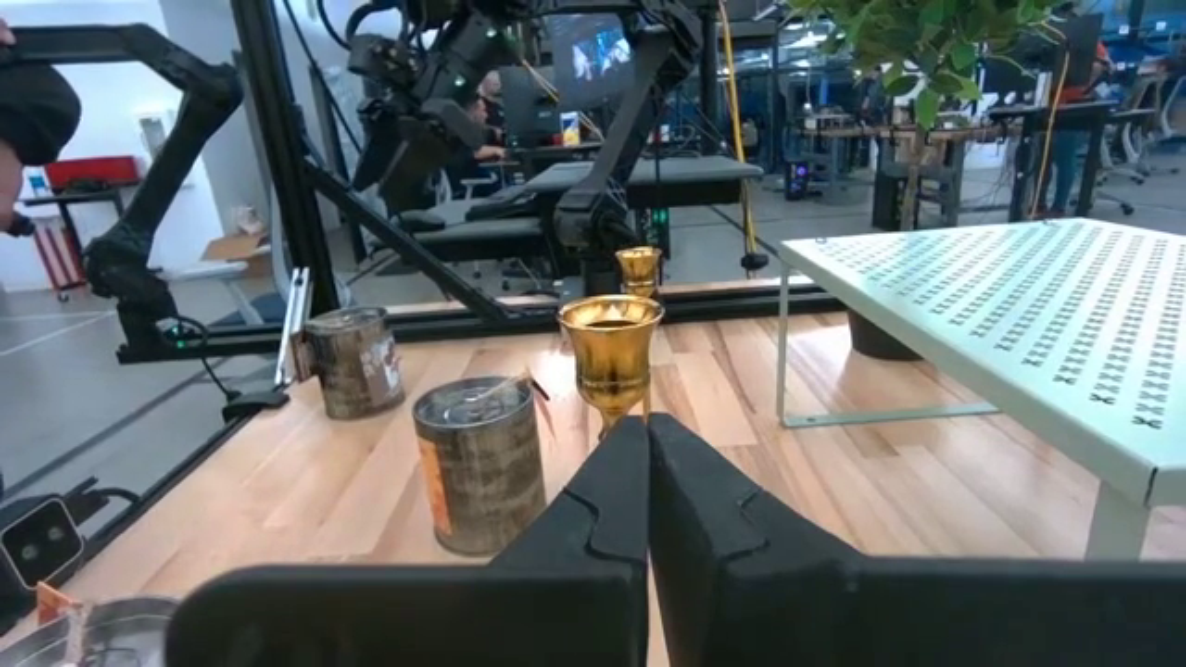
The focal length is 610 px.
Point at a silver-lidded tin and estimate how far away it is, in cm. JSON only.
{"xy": [475, 414], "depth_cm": 35.1}
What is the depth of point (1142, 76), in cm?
362.4
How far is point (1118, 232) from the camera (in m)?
0.393
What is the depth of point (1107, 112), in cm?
341.1
